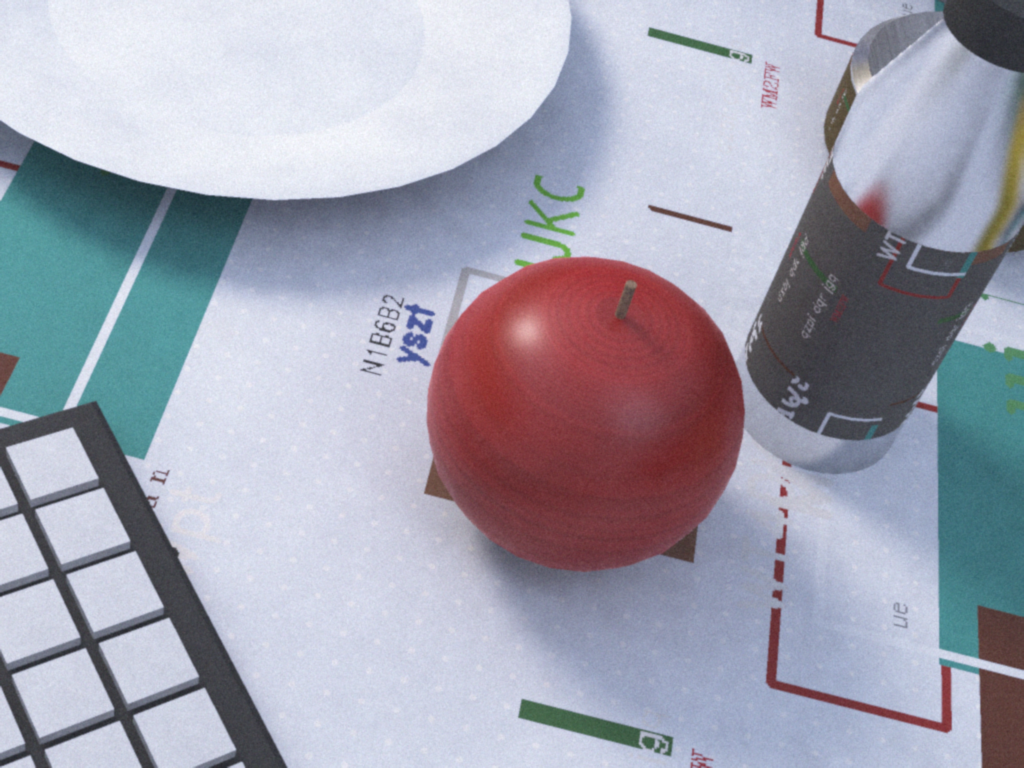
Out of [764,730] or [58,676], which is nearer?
[58,676]

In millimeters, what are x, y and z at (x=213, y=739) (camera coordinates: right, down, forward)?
(-62, 74, 346)

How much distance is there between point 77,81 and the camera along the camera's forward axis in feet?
1.587

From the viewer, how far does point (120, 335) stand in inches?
17.07

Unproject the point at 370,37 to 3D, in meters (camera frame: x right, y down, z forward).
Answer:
(-0.045, -0.110, 0.527)

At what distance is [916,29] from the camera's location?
53.4 centimetres

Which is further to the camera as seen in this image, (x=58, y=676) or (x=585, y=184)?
(x=585, y=184)

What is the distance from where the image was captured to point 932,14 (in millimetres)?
541

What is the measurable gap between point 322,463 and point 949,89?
0.176 m

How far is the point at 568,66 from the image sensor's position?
543mm

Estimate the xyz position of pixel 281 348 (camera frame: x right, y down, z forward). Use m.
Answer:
(-0.061, -0.009, 0.441)

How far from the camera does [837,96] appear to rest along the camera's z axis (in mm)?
531

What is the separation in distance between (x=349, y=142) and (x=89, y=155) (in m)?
0.078

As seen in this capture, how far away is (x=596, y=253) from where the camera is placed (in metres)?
0.489

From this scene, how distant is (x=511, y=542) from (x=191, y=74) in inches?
7.78

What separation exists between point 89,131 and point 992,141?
242 millimetres

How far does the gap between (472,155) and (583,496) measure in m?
0.143

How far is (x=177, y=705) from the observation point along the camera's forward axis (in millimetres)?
350

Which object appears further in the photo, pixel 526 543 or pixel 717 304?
pixel 717 304

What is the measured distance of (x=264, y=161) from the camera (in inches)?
18.49

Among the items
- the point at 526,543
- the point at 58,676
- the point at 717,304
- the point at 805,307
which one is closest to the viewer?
the point at 58,676

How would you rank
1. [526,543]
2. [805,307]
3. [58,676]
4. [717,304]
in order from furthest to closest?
[717,304], [805,307], [526,543], [58,676]

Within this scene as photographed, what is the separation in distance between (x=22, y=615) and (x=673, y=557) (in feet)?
0.526
